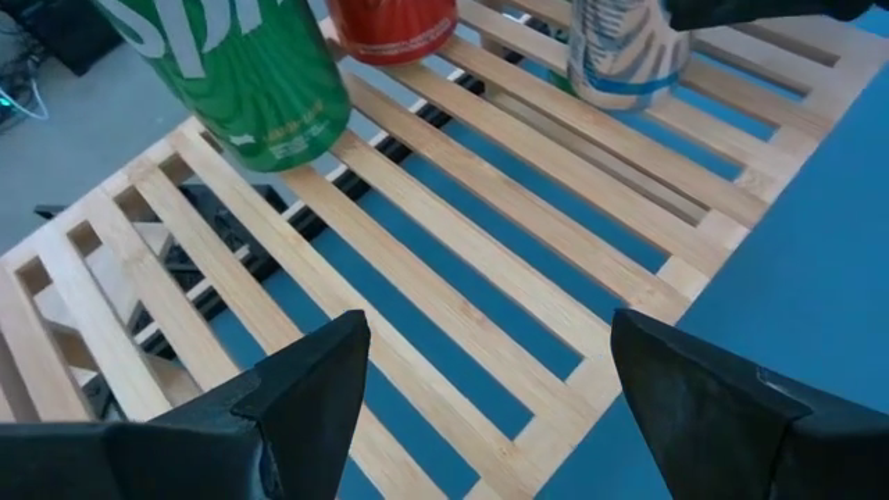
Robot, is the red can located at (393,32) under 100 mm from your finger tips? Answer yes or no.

no

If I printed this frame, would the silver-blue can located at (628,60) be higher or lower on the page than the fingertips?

higher

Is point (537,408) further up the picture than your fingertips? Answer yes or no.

no

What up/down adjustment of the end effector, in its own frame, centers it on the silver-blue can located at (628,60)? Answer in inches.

2.7 in up

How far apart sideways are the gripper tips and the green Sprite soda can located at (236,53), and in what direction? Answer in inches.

3.4 in to the left

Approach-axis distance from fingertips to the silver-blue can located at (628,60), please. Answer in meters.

0.109 m

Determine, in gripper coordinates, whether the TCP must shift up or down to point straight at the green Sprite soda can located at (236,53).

up

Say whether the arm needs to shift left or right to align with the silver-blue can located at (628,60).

right

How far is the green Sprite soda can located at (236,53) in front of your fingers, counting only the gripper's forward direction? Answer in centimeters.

7.6 cm

